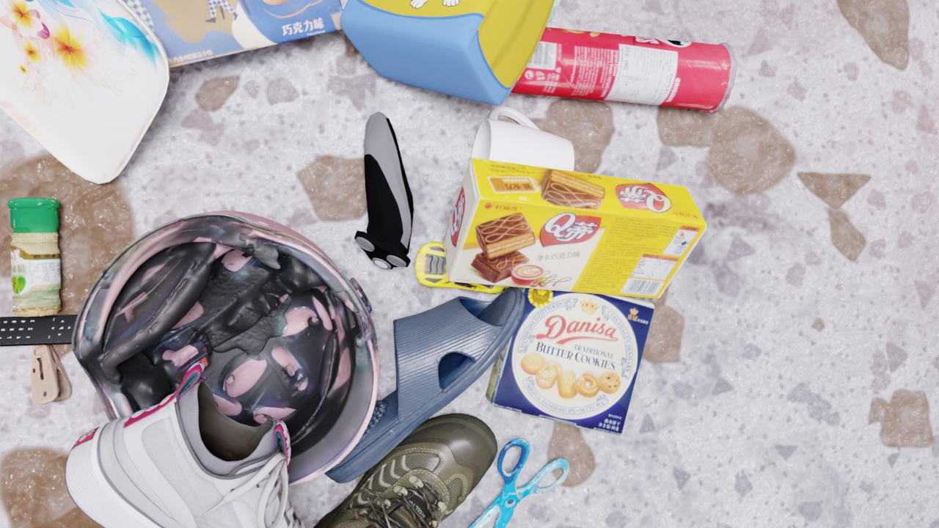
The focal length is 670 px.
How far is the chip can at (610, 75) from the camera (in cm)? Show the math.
Edge pixels: (529, 61), (734, 81)
Physical size across the line of sight ≈ 21.2 cm
Size in pixels = √((734 - 529)² + (81 - 61)²) = 206 px
Depth = focal length × physical size / size in pixels = 670 × 21.2 / 206 = 69.0 cm
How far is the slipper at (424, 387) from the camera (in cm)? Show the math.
Edge pixels: (325, 473), (523, 308)
Physical size across the line of sight ≈ 25.1 cm
Size in pixels = √((523 - 325)² + (473 - 308)²) = 258 px
Depth = focal length × physical size / size in pixels = 670 × 25.1 / 258 = 65.2 cm
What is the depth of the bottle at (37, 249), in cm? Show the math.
Edge pixels: (33, 197), (36, 316)
Physical size across the line of sight ≈ 11.3 cm
Size in pixels = √((36 - 33)² + (316 - 197)²) = 119 px
Depth = focal length × physical size / size in pixels = 670 × 11.3 / 119 = 63.6 cm
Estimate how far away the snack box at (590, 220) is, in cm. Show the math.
Edge pixels: (451, 217), (693, 247)
Physical size across the line of sight ≈ 23.8 cm
Size in pixels = √((693 - 451)² + (247 - 217)²) = 244 px
Depth = focal length × physical size / size in pixels = 670 × 23.8 / 244 = 65.4 cm
